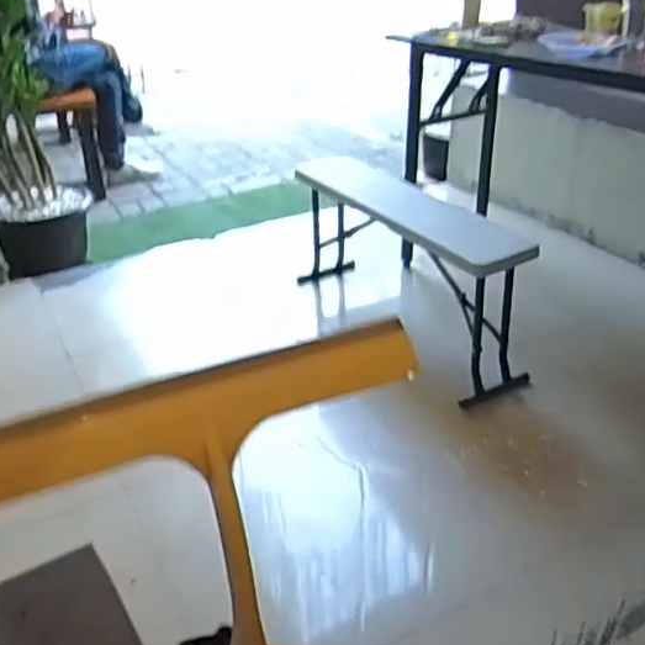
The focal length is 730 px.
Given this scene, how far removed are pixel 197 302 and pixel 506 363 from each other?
0.99 m

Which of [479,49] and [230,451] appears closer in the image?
[230,451]

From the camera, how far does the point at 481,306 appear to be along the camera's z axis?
169.4 centimetres

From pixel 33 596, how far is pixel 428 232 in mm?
1206

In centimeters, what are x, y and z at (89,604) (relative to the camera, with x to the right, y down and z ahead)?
(-38.8, 46.6, 123.9)

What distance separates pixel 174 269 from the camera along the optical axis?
243.6cm

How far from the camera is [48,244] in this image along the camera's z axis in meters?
2.54

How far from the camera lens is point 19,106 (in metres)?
2.31

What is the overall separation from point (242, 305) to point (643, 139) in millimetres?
1337

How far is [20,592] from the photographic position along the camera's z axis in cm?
119.2

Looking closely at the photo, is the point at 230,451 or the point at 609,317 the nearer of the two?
the point at 230,451

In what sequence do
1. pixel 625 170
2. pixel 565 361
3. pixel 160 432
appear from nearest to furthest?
pixel 160 432 → pixel 565 361 → pixel 625 170

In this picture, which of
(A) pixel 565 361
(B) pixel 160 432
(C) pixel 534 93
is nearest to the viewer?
(B) pixel 160 432

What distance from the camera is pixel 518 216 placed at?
270.3 centimetres

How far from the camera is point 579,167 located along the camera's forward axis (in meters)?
2.46

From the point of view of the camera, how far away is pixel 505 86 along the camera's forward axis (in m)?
2.60

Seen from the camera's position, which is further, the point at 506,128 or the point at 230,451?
the point at 506,128

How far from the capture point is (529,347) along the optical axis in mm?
1892

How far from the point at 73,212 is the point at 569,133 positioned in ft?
5.70

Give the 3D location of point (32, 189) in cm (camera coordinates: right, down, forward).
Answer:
(-99.5, -46.3, 247.5)

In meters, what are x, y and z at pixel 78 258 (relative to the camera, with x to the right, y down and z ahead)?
(-0.877, -0.237, 2.604)

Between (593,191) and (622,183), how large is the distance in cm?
11.4

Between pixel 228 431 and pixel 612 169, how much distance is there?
90.26 inches
